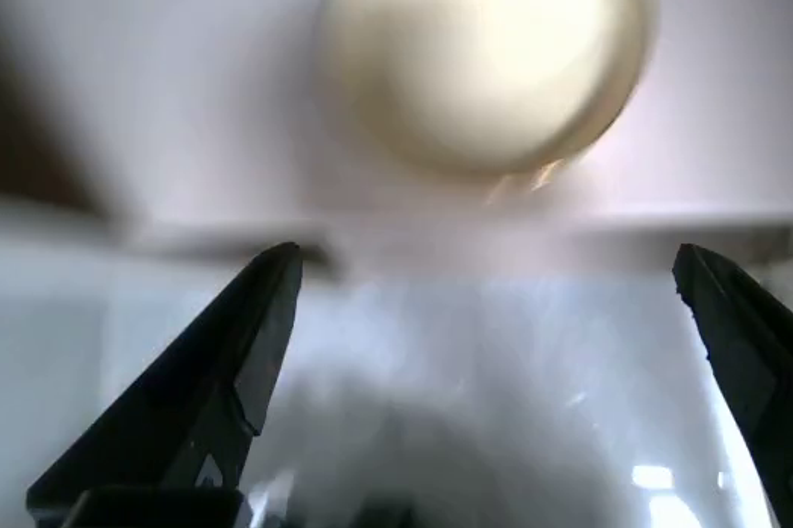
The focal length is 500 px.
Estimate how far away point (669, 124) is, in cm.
23.6
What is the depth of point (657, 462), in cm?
60.1
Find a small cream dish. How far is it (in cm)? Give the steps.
Location: (488, 76)
Endpoints: (338, 93), (631, 93)
Size in pixels = 631 − 338 = 293 px
Physical size ≈ 14.8 cm
Distance from the camera = focal length × physical size ÷ size in pixels = 500 × 14.8 ÷ 293 = 25.3 cm
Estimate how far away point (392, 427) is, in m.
0.67
